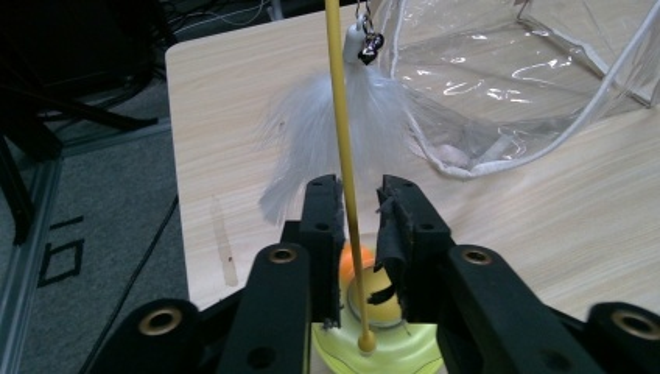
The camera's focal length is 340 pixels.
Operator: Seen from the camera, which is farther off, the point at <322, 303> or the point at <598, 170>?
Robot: the point at <598, 170>
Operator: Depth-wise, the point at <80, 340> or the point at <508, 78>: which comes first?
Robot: the point at <508, 78>
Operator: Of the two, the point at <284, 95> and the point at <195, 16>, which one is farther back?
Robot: the point at <195, 16>
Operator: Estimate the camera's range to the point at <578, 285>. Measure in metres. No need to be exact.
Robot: about 0.24 m
